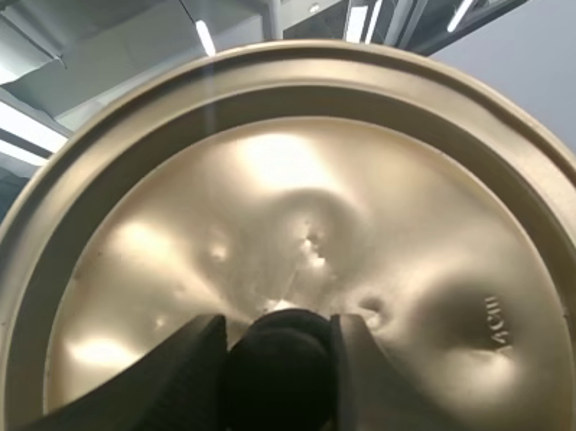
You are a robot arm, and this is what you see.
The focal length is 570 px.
### For this image, determine the depth of pixel (51, 15). Use m. Roughly is fine. Number only.
2.1

### Depth estimate for pixel (191, 6), please. Use m. Roughly is fine. Number only.
2.6

### What distance is pixel (132, 28) from the camera at in m? Roughly is fine. Number only.
2.5

### Pixel (560, 62) — depth in m? Roughly is fine. Number only.
0.6

### How far does pixel (124, 23) lie from the point of view of this shot in m? Roughly is fine. Number only.
2.5

